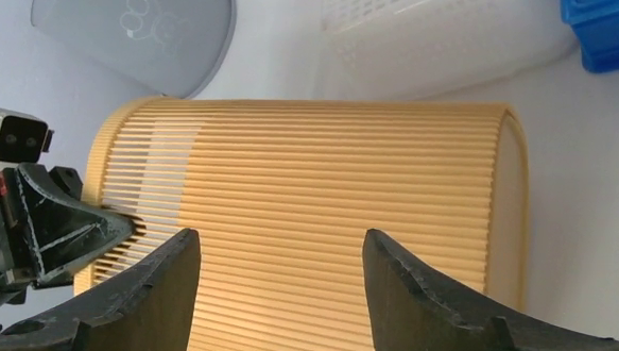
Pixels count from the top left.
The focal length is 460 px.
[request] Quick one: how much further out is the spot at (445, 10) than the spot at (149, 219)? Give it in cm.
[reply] 8.5 cm
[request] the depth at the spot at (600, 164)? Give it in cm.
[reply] 38.1 cm
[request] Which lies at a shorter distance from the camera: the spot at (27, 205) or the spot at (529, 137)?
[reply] the spot at (27, 205)
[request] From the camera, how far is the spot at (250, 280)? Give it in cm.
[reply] 28.3 cm
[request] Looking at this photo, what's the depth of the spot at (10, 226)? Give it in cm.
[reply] 33.5 cm
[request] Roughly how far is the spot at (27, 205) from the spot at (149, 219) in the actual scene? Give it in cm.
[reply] 10.4 cm
